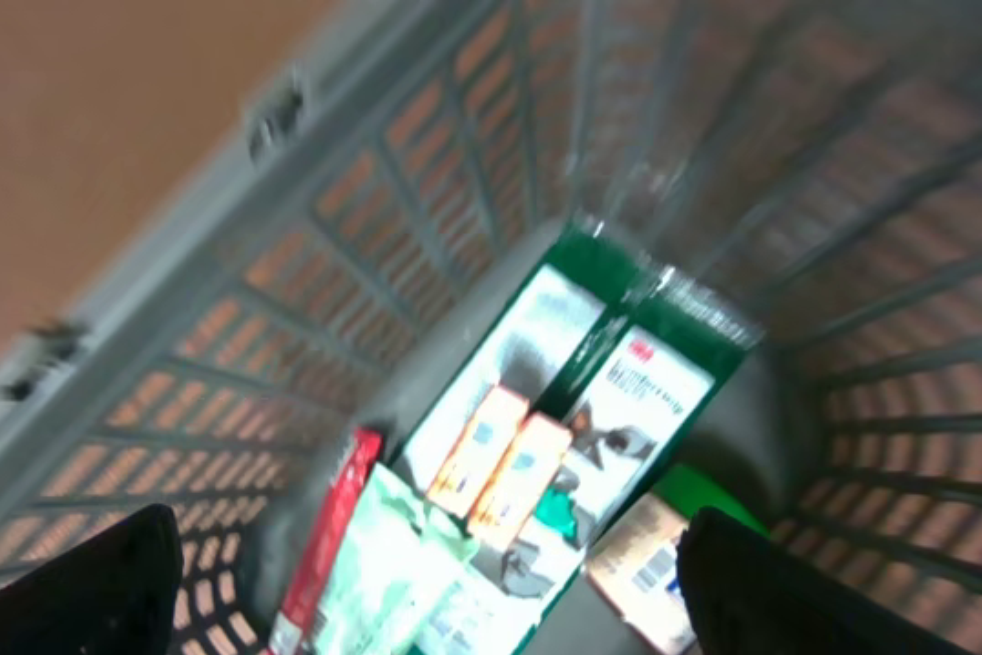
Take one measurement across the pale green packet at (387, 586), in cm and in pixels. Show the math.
Physical span ≈ 6.5 cm
Endpoints: (337, 551), (427, 614)
Apparent span = √((427 − 337)² + (614 − 551)²) = 110 px
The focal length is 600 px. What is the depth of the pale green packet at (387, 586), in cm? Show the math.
Distance from the camera = focal length × physical span / apparent span = 600 × 6.5 / 110 = 35.5 cm
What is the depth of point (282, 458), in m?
0.361
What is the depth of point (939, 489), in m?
0.256
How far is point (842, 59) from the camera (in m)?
0.192
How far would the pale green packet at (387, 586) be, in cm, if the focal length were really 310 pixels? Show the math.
Distance from the camera = focal length × physical span / apparent span = 310 × 6.5 / 110 = 18.3 cm
